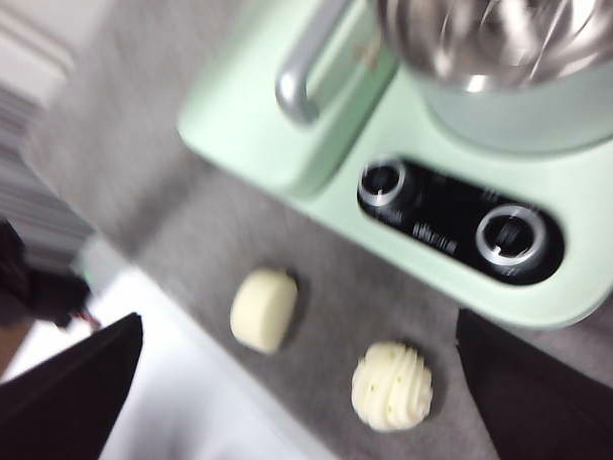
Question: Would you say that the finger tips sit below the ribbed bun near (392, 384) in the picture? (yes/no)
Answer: no

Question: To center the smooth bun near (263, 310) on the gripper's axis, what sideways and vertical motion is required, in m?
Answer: left 0.029m, then down 0.127m

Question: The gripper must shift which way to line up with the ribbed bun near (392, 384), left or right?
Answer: right

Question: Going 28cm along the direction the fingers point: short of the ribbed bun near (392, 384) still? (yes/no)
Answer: no

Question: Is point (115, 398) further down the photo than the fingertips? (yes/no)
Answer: yes

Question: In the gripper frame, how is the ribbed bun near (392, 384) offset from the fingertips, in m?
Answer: right 0.060m, then down 0.138m, then forward 0.134m

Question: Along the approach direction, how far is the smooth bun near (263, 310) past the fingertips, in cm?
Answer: ~20.4cm

